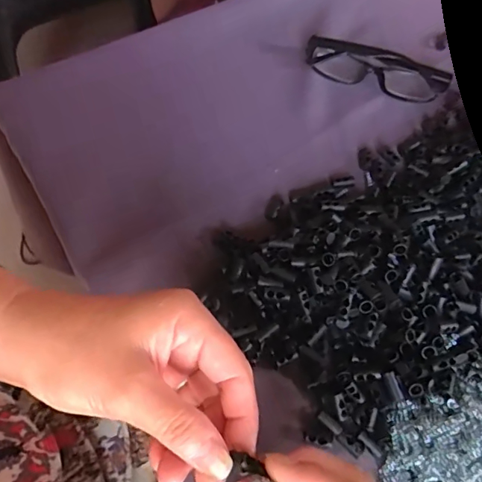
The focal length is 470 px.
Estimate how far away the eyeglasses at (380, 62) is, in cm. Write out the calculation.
Edges: (305, 49), (447, 90)
Physical size ≈ 13.6 cm
Size in the image = √((447 − 305)² + (90 − 49)²) = 148 px
Depth = focal length × physical size / size in the image = 470 × 13.6 / 148 = 43.2 cm
